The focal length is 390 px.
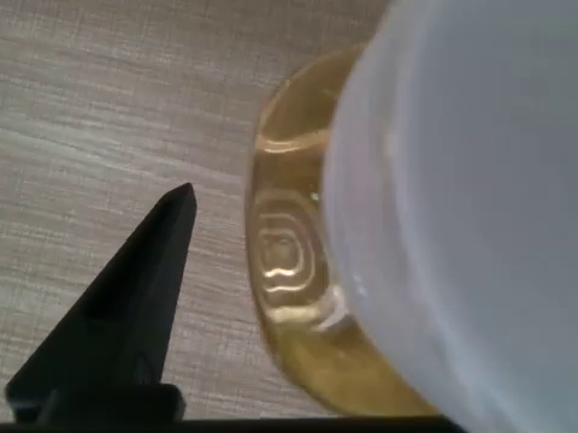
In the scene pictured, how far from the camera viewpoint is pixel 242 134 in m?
0.189

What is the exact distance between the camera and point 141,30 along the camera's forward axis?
19.4 centimetres

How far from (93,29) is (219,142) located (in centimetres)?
8.4

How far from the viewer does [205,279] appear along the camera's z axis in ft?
0.591

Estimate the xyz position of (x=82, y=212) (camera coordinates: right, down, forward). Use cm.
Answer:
(-9.4, -0.2, 18.2)

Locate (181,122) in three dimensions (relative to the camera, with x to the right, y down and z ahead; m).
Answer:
(-0.051, -0.045, 0.189)

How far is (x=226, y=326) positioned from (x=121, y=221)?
2.68 inches

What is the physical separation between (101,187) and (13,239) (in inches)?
1.77

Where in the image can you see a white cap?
[515, 205]

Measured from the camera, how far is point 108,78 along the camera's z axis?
190 millimetres

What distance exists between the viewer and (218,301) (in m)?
0.179

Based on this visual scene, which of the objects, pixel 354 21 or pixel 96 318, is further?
pixel 354 21

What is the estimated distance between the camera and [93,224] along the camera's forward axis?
0.596 ft

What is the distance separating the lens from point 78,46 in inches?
7.56

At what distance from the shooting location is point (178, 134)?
0.617ft
